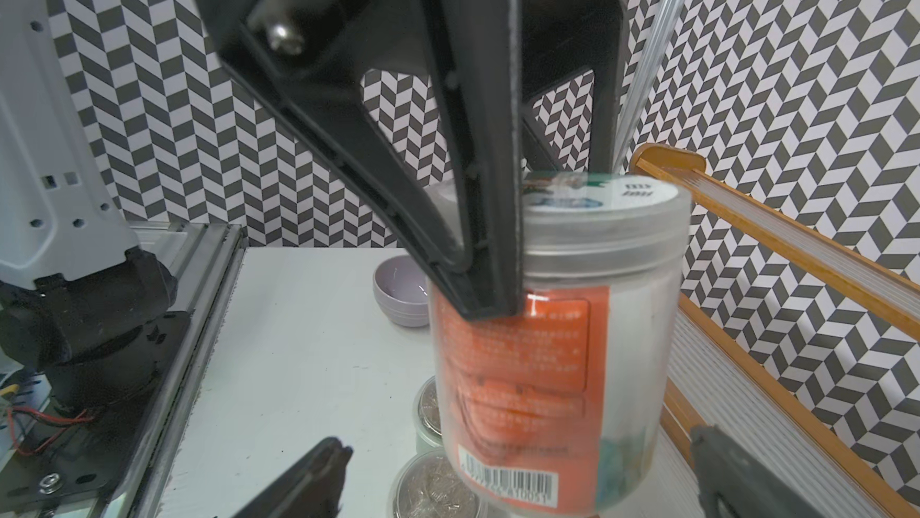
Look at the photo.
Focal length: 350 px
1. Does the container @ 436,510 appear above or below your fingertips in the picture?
Below
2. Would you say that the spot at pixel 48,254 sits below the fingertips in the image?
No
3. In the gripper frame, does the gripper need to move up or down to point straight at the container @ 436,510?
Down
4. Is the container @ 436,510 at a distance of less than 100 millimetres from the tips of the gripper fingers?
No
